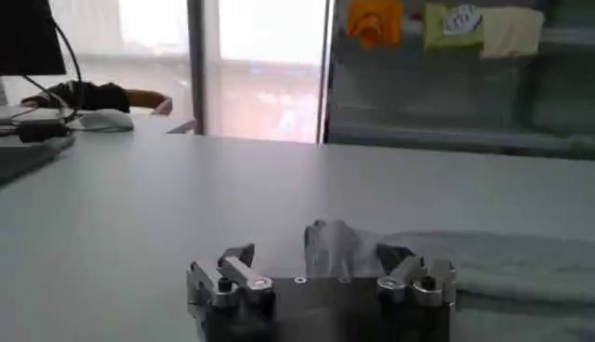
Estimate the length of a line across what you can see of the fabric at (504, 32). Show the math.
True span: about 18.9 cm
Opposite edges: (484, 32), (541, 33)
Apparent span = sqrt((541 - 484)^2 + (33 - 32)^2) = 57 px
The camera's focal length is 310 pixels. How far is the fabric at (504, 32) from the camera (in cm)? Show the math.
Depth = focal length * true span / apparent span = 310 * 18.9 / 57 = 102.8 cm
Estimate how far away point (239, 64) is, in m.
1.66
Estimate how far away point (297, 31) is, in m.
1.56
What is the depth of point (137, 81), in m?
1.74
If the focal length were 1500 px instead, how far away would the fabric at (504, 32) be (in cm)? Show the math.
Depth = focal length * true span / apparent span = 1500 * 18.9 / 57 = 497.4 cm
